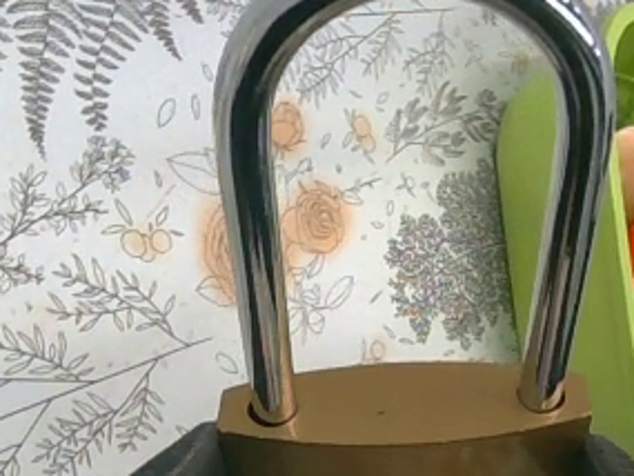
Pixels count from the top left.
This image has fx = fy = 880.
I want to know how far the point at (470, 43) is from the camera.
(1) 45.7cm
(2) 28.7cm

1

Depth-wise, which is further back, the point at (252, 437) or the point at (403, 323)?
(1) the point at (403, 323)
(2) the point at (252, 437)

1

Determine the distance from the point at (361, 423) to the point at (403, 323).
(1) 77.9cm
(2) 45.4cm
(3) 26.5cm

3

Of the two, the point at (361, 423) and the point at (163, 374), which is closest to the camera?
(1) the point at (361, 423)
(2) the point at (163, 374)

1

